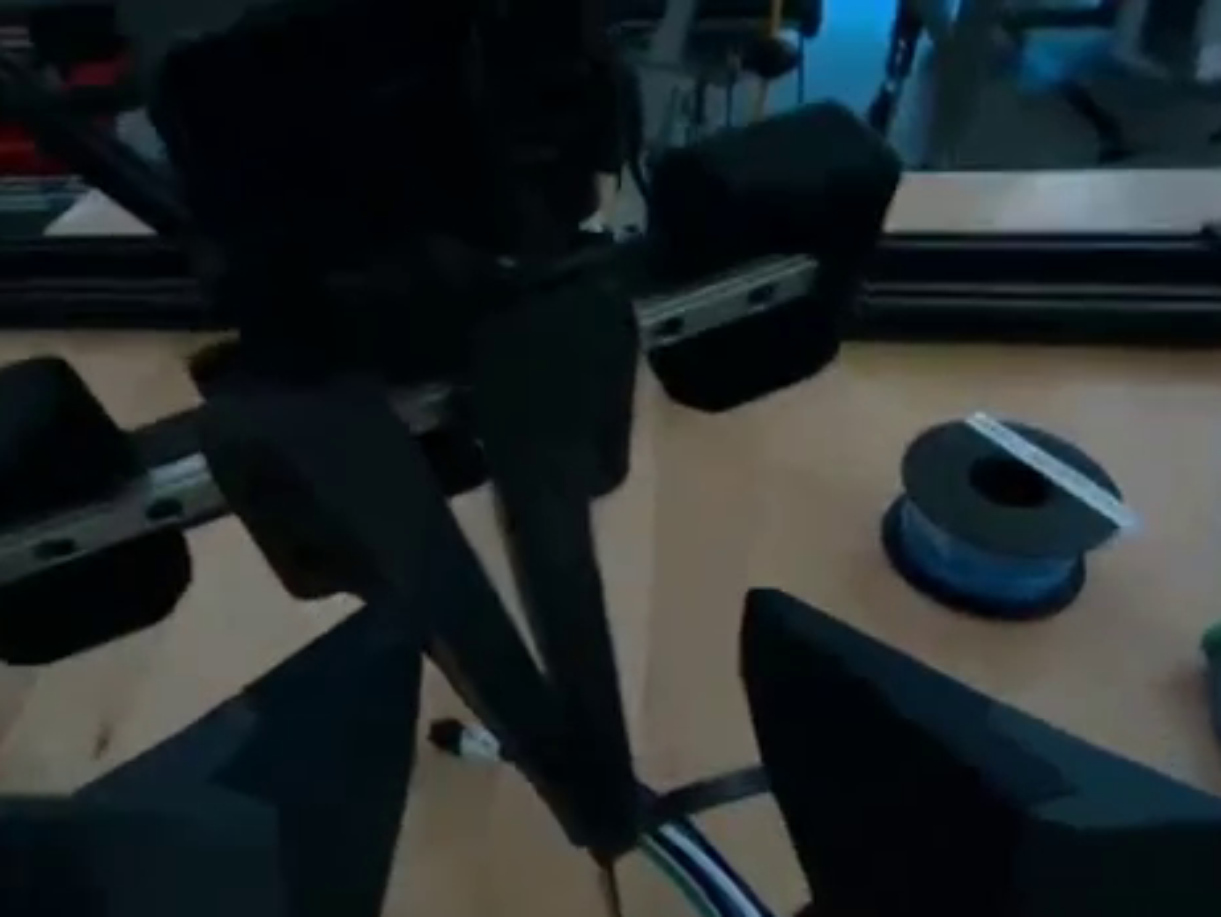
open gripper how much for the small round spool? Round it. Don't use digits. seven centimetres
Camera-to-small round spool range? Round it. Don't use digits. twenty-eight centimetres
